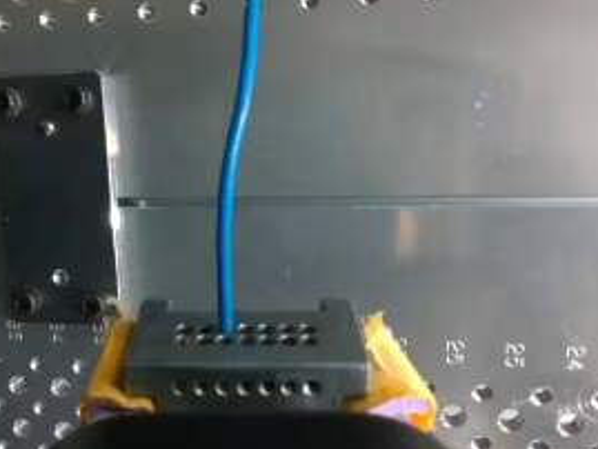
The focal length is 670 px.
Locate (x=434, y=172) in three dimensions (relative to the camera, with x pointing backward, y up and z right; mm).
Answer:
(-240, 18, 47)

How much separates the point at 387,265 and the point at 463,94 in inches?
2.53

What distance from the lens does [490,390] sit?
250 mm

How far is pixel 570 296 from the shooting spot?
0.240 meters

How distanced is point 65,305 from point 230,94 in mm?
108

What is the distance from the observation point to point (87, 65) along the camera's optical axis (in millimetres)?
251

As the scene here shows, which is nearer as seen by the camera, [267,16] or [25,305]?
[267,16]

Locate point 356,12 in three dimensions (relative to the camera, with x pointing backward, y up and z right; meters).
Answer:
(-0.234, 0.072, 0.019)

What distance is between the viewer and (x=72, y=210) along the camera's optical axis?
258mm

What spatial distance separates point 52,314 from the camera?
266 millimetres

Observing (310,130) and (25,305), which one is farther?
(25,305)

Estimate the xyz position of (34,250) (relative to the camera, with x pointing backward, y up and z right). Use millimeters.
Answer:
(-264, -10, -108)

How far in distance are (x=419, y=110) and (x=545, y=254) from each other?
66mm

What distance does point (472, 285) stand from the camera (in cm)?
24.5

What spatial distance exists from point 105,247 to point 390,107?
120mm

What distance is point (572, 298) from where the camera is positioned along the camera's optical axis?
240 millimetres

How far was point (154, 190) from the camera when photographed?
25.6cm

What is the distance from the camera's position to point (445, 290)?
0.246 metres

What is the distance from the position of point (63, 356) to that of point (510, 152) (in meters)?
0.192

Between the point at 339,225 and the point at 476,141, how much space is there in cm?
5.5
